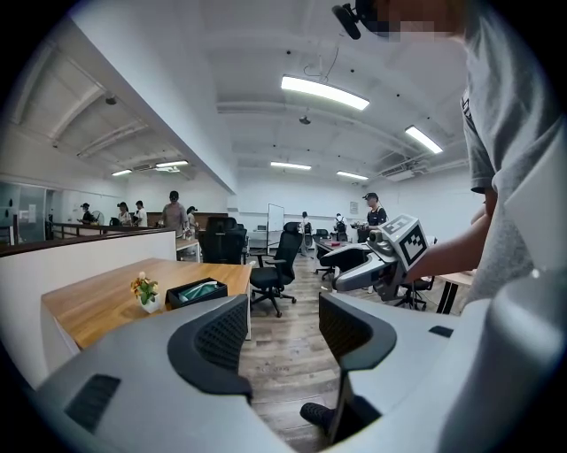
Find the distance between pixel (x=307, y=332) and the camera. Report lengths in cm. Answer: 117.9cm
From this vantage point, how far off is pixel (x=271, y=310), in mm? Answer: 1553mm
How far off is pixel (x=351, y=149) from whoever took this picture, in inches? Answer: 136.2in
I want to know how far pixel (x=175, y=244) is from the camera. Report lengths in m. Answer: 1.402m
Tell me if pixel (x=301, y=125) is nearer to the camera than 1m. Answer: Nope
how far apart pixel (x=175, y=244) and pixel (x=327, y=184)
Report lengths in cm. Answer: 528.5cm
